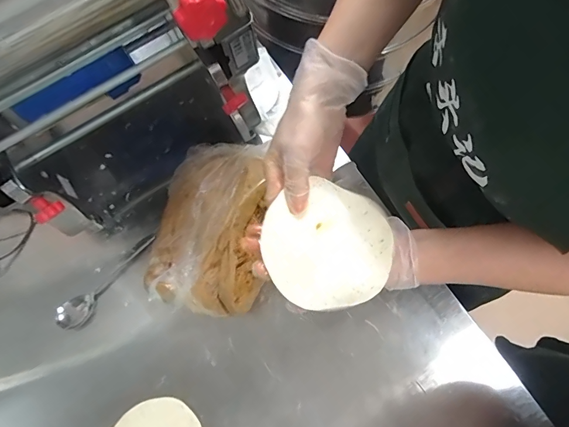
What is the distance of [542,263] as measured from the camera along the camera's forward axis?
1.075ft

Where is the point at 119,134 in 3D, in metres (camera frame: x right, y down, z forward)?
(-0.278, -0.132, 0.695)

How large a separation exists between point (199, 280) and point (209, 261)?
0.095 feet

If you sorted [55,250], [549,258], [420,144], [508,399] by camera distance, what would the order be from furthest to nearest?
[55,250]
[508,399]
[420,144]
[549,258]

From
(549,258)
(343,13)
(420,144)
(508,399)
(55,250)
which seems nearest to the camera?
(549,258)

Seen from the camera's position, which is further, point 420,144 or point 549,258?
point 420,144

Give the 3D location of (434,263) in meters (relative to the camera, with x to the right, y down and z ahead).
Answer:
(0.153, 0.051, 0.369)

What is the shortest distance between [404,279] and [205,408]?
36.2cm

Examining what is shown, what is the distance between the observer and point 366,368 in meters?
0.54

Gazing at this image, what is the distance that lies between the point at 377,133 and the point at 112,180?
451 millimetres

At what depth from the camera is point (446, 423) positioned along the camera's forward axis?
1.764 feet

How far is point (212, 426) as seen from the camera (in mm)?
540

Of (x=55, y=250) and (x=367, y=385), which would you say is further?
(x=55, y=250)

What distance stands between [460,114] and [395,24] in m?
0.15

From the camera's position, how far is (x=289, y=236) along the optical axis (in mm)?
376

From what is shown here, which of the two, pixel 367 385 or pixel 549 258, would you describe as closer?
pixel 549 258

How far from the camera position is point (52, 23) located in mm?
372

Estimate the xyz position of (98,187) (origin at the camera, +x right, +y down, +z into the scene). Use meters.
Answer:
(-0.307, -0.040, 0.678)

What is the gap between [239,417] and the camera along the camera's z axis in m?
0.54

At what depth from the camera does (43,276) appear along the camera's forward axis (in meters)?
0.79

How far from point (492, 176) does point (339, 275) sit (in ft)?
0.54

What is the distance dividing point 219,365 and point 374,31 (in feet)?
1.58

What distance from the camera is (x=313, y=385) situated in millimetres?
546
